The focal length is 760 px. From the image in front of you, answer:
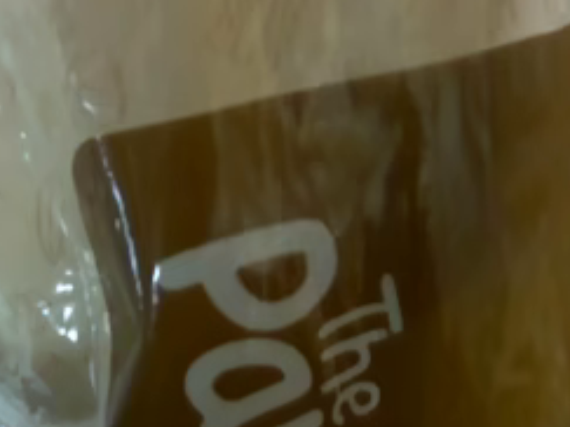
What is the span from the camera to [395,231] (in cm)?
8.2

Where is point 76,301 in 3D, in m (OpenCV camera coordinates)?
(-0.023, 0.010, 0.084)

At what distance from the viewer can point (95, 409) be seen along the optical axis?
85 millimetres

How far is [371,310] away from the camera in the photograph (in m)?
0.083

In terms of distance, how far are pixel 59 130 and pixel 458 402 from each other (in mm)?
54

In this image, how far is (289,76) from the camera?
0.258ft

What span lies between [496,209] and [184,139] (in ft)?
0.112

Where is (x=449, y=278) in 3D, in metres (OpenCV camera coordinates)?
(0.018, 0.007, 0.083)

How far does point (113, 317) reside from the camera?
83 mm

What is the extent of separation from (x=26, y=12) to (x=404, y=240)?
0.045 metres

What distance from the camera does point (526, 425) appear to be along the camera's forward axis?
0.089 metres

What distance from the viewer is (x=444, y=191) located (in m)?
0.082

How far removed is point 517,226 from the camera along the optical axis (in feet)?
0.273

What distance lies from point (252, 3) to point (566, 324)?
0.164 ft

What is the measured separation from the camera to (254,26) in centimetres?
7.8

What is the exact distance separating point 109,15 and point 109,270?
0.087ft

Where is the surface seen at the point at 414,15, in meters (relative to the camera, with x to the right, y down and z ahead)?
(0.013, -0.020, 0.078)
